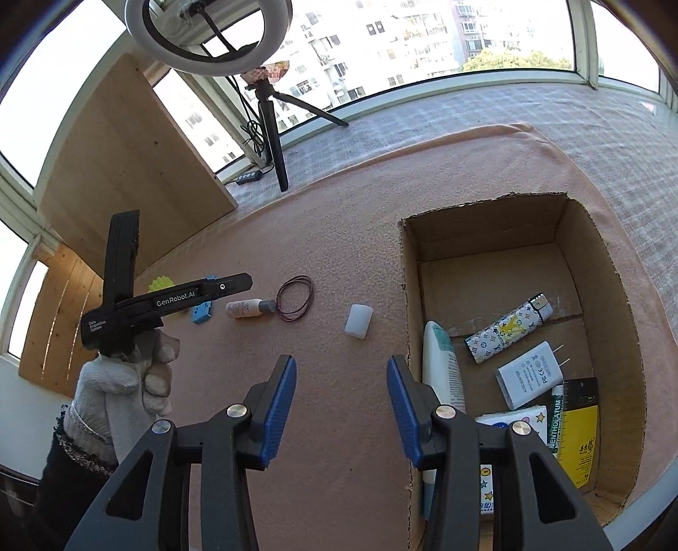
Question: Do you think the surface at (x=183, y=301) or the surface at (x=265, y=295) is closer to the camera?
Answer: The surface at (x=183, y=301)

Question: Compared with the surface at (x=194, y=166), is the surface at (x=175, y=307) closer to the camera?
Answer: Yes

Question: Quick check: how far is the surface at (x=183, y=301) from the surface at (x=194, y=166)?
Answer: Approx. 329 mm

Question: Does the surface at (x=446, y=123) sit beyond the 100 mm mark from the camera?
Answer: Yes

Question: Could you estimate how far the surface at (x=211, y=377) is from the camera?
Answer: Approx. 292 mm

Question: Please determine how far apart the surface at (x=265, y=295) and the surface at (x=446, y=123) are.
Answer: Approx. 387 mm

